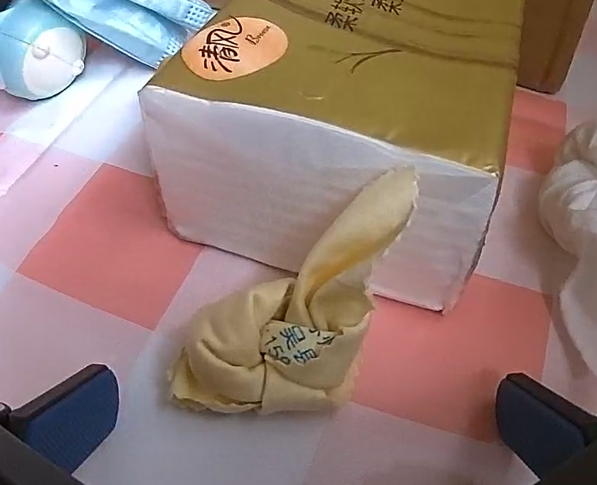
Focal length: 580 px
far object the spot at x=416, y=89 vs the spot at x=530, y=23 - the spot at x=530, y=23
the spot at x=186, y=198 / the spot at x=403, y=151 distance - 7 centimeters
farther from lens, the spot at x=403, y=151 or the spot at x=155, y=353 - the spot at x=155, y=353
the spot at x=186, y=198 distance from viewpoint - 17 centimeters
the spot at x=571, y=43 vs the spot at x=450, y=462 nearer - the spot at x=450, y=462
